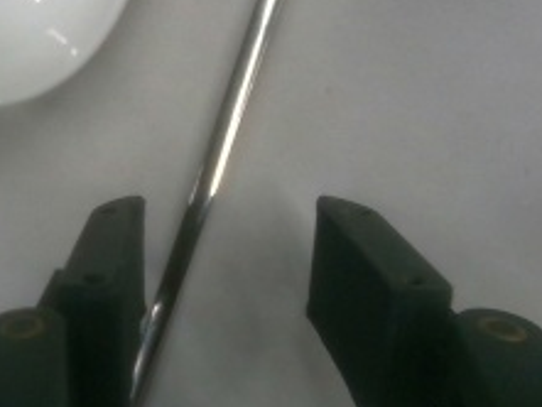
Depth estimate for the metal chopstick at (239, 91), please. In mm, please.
120 mm.

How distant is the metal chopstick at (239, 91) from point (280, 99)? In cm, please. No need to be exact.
1 cm.

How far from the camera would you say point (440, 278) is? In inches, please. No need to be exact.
3 in.

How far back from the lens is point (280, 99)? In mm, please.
121 mm.

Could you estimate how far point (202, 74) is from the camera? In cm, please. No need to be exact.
12 cm.

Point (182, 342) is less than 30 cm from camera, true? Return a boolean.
True

